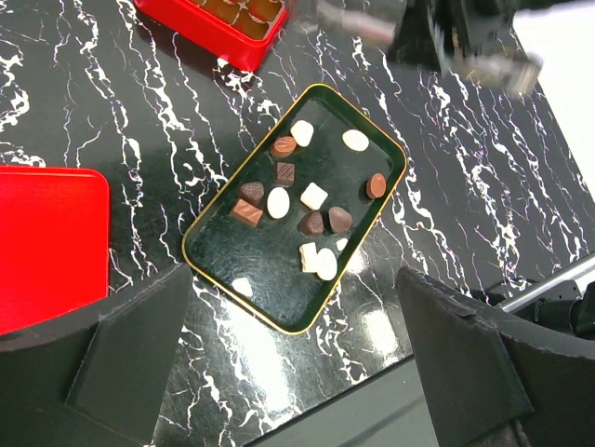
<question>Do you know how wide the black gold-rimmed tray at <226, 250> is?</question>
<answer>Around 18.2 centimetres across.</answer>
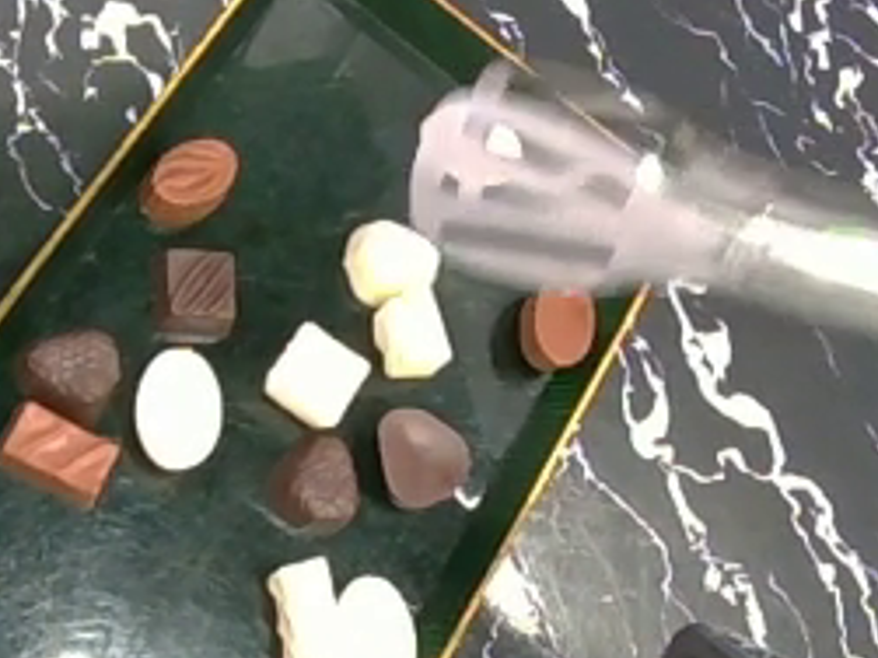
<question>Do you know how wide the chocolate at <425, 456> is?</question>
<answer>Around 3.0 centimetres across.</answer>
